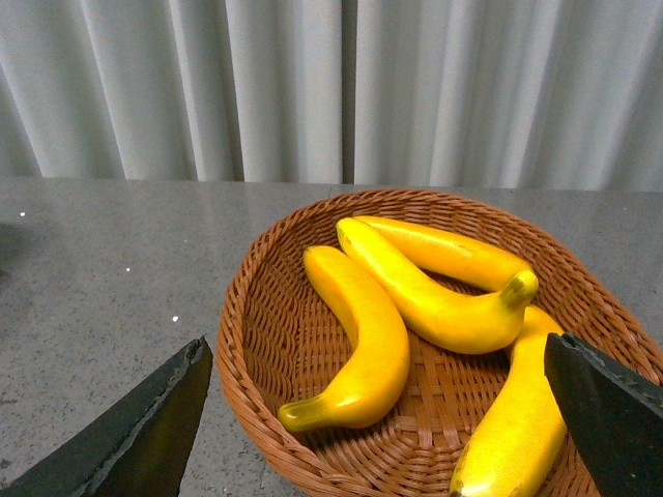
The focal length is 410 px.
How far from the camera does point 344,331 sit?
1.077 feet

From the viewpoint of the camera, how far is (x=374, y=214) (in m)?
0.424

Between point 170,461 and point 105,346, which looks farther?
point 105,346

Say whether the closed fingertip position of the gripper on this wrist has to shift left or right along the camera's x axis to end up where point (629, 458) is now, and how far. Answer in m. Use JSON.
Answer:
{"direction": "right", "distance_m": 0.047}

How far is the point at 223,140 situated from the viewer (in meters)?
0.634

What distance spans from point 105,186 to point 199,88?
0.211m

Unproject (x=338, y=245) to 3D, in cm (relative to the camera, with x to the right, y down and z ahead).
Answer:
(0.6, -0.8, 41.6)

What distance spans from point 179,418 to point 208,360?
0.064 feet

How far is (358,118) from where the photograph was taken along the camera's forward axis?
59.6cm

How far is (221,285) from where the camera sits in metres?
0.398

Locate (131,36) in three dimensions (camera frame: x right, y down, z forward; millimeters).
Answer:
(-278, -300, 565)

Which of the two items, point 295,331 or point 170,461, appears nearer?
point 170,461

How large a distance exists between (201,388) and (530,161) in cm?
63.8

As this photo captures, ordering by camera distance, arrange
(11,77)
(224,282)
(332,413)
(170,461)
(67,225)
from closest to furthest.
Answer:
(170,461) < (332,413) < (224,282) < (67,225) < (11,77)

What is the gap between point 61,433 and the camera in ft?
0.849

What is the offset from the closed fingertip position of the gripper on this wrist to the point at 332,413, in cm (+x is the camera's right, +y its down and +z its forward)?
(-0.8, 6.4, 12.1)

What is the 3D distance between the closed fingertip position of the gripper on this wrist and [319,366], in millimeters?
206

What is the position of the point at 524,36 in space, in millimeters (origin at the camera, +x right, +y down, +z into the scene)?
(255, -288, 541)

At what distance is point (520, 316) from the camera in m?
0.253

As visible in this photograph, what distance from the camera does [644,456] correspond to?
0.238 feet

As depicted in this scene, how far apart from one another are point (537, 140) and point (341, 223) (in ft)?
1.293

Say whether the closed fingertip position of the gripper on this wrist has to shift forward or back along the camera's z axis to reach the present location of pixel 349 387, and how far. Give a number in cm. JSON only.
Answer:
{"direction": "forward", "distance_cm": 13.2}

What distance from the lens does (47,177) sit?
2.201ft

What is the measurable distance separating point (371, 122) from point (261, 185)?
7.41 inches

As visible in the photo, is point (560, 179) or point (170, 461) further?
point (560, 179)

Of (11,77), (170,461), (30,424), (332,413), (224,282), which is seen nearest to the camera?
(170,461)

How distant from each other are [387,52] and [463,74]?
0.351 ft
